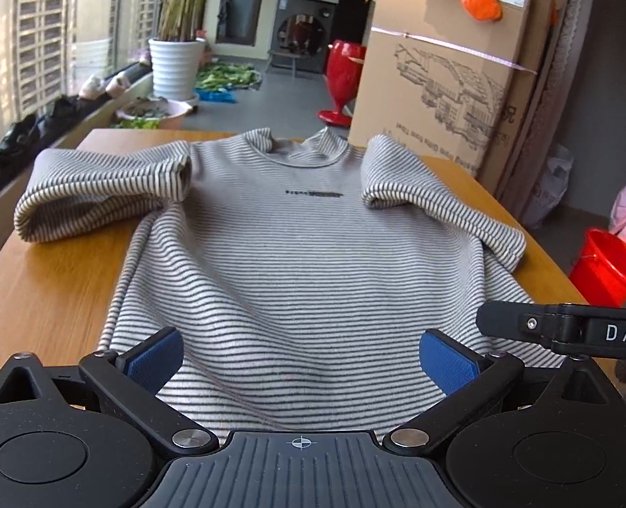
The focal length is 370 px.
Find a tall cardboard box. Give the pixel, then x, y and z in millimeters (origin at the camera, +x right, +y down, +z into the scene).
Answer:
[447,78], at (323, -410, 766)

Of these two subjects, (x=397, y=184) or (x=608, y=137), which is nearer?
(x=397, y=184)

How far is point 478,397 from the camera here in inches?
2.95

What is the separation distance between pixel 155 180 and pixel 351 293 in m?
0.150

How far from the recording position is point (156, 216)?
0.259 metres

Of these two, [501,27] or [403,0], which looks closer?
[501,27]

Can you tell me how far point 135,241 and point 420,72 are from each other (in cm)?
84.5

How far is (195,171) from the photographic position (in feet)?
1.087

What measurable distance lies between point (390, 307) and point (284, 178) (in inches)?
7.09

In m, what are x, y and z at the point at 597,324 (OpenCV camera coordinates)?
(0.118, 0.030, 0.119)

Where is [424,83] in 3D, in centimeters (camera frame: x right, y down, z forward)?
(28.2, -42.5, 83.1)

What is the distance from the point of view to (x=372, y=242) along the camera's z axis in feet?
0.990

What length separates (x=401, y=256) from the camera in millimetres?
293

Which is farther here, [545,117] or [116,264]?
[545,117]

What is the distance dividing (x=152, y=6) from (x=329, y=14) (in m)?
1.834

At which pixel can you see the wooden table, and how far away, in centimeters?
[26,311], 18.0 centimeters

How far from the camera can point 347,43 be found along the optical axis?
6.184ft

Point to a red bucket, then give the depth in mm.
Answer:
(611,266), 764 mm

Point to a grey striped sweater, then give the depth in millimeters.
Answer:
[299, 261], 264 millimeters

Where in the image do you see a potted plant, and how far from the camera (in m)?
[178, 64], 1.691 m

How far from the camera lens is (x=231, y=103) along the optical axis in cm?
220.0

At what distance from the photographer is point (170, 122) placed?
4.897ft
